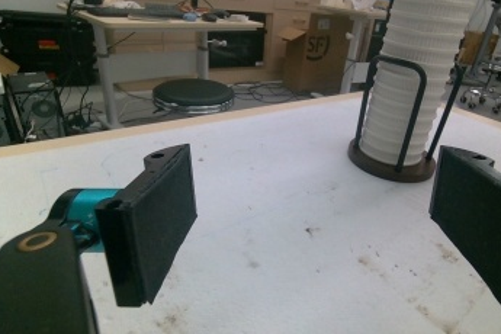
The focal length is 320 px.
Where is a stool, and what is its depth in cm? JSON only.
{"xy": [189, 96], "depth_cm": 117.5}
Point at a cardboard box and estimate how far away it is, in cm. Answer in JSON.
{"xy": [317, 45], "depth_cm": 256.9}
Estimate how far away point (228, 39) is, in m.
2.628
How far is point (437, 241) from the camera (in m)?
0.275
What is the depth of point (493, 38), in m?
3.734
